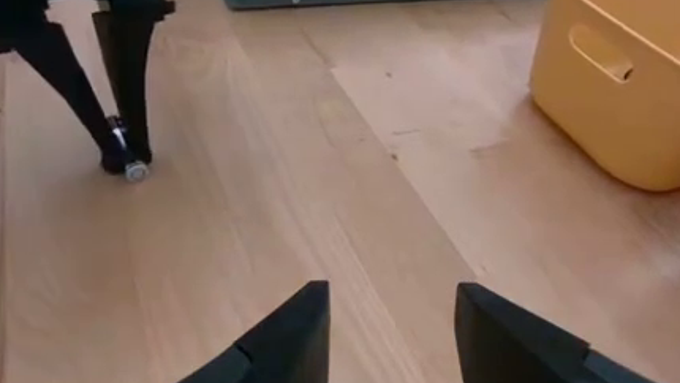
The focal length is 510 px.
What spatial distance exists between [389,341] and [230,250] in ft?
0.254

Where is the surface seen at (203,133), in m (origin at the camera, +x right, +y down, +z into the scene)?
(-0.072, -0.030, 0.275)

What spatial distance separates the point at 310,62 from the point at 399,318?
195 mm

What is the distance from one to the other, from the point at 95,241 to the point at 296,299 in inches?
6.09

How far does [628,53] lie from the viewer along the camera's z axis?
0.821 feet

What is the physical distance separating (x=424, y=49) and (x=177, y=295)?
0.253m

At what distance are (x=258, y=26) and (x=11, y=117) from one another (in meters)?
0.169

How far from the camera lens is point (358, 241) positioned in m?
0.233

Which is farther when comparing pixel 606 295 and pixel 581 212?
pixel 581 212

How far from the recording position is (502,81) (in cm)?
35.2

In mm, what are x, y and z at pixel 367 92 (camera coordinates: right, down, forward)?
(17, -61, 321)

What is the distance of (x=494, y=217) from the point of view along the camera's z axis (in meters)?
0.255

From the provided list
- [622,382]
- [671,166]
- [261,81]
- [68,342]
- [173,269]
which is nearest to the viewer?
[622,382]

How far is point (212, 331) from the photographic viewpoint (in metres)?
0.192

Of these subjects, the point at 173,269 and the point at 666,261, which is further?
the point at 666,261

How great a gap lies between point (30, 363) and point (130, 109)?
114mm

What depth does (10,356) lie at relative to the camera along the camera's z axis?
0.176 meters

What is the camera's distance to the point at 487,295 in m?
0.098

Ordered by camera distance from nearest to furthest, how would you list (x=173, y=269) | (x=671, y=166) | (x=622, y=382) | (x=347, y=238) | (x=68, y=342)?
(x=622, y=382)
(x=68, y=342)
(x=173, y=269)
(x=347, y=238)
(x=671, y=166)

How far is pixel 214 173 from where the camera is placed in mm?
254

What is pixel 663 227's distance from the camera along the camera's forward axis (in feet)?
0.869

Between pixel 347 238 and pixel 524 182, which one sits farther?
pixel 524 182

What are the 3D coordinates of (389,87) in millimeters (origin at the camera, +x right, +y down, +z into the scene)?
(32, -66, 329)
